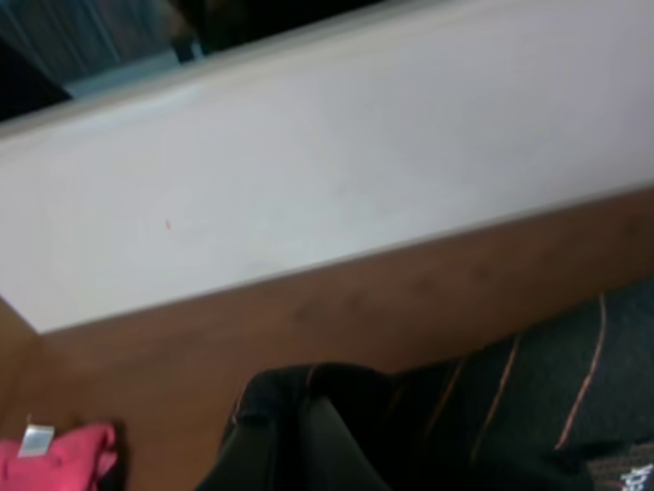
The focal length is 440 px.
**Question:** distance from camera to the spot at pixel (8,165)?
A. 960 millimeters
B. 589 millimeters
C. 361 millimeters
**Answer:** B.

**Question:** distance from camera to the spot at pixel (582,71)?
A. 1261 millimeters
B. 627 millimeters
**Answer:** B.

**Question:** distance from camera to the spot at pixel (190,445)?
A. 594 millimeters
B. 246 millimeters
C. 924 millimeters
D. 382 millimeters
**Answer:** A.

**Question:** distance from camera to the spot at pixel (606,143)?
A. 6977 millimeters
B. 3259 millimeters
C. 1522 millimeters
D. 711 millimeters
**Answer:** D.

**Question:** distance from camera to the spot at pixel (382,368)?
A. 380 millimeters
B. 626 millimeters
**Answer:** B.

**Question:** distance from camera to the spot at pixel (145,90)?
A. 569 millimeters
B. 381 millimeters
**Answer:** A.

